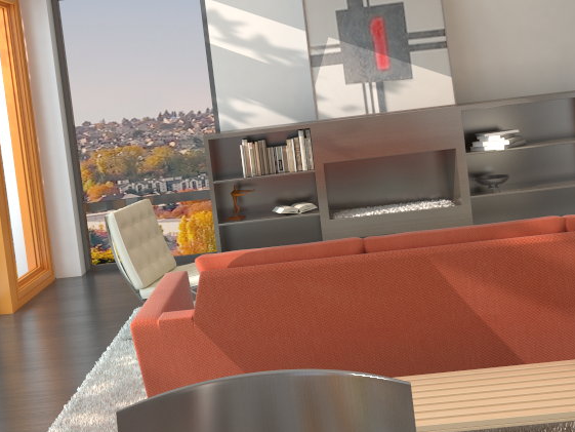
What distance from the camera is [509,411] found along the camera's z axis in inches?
118

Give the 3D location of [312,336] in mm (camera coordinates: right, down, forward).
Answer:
(93, 458, 3543)

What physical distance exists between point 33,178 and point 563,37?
4873 mm

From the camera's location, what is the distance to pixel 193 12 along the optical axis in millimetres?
8163

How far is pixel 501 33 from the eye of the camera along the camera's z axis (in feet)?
26.6

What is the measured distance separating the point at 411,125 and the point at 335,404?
6.14m

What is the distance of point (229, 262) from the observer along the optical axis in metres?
3.54

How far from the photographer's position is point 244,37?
319 inches

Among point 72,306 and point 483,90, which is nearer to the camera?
point 72,306

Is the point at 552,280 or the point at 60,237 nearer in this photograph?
the point at 552,280

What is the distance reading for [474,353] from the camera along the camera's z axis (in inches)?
141

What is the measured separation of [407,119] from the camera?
753cm

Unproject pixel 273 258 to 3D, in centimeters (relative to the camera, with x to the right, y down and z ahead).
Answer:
(-6, 16, 353)

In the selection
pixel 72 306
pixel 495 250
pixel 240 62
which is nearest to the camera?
pixel 495 250

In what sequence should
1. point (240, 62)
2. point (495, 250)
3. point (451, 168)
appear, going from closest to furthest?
point (495, 250) → point (451, 168) → point (240, 62)

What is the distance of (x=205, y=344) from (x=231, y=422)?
198 cm

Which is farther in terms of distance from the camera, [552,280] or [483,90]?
[483,90]

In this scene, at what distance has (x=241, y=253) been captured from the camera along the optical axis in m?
3.55

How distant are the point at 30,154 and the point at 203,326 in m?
4.95

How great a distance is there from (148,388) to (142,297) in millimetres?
2040

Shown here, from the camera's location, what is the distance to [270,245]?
8213 millimetres

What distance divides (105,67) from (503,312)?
5607mm

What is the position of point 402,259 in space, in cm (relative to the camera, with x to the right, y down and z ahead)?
(43, 16, 345)
